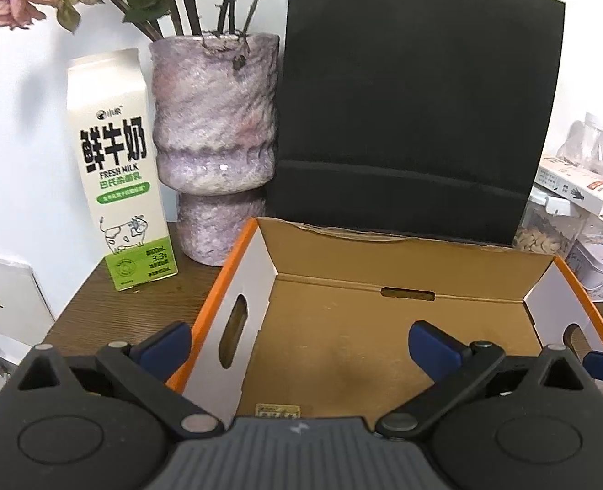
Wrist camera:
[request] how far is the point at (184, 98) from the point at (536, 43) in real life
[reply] around 12.4 inches
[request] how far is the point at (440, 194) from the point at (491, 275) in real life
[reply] around 4.1 inches
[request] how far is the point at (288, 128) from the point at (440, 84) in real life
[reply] around 5.5 inches
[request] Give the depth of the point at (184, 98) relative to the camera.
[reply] around 10.1 inches
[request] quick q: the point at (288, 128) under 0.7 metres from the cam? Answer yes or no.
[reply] yes
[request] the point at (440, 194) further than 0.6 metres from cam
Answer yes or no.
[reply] no
